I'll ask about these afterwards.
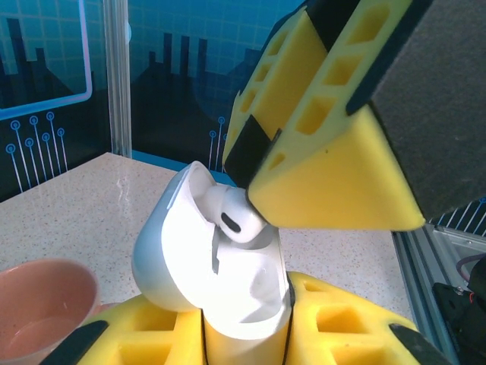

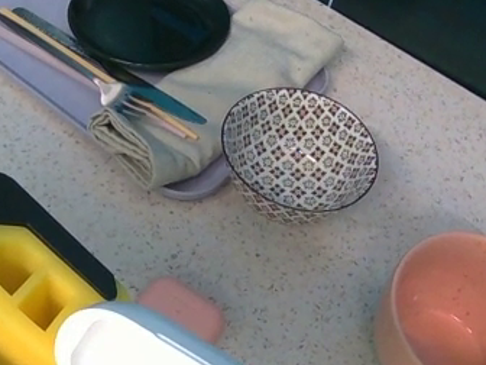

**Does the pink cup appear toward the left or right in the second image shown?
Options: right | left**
right

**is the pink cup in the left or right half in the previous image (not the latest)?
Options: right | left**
left

